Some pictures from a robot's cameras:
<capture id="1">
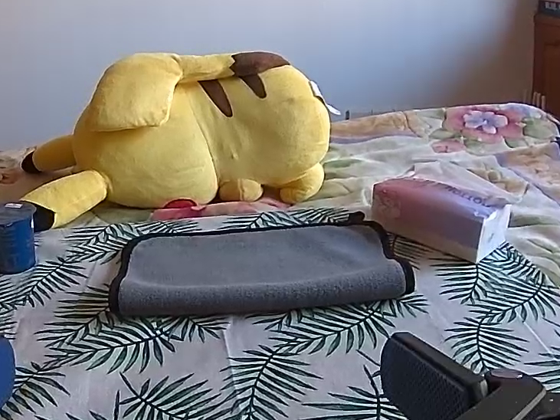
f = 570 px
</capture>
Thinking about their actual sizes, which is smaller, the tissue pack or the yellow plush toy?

the tissue pack

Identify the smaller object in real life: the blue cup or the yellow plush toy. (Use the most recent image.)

the blue cup

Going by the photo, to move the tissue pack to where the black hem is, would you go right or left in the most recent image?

left

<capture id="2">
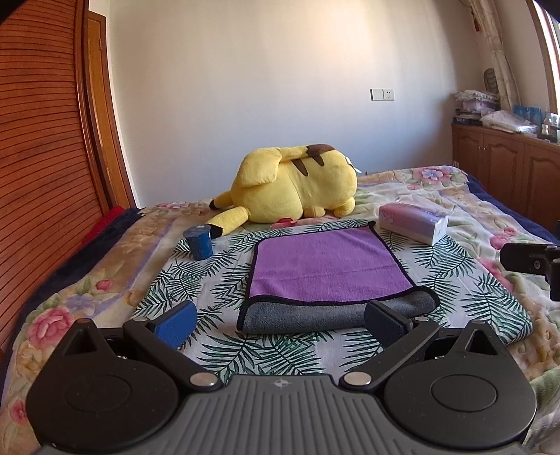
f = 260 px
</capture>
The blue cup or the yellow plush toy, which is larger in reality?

the yellow plush toy

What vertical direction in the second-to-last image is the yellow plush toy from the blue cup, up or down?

up

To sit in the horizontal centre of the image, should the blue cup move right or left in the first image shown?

right

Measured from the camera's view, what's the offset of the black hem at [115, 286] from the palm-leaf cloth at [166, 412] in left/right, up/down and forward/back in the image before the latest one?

left 5.4 cm, then up 7.4 cm, then forward 13.0 cm

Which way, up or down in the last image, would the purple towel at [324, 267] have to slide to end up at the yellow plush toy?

up

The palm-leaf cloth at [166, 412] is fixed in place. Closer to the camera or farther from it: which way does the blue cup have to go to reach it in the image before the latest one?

closer

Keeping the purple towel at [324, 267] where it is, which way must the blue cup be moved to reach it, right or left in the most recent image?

right

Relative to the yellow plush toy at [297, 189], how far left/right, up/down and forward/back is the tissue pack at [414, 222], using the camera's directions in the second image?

right 24.1 cm, then down 10.8 cm, then back 22.0 cm

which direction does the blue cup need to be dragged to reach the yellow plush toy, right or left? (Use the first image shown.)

right

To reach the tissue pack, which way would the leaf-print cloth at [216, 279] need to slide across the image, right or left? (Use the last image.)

right

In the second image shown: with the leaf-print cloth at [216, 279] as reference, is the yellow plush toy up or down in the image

up

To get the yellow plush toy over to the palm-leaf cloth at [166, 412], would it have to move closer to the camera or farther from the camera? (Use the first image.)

closer

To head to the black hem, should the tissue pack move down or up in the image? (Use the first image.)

down

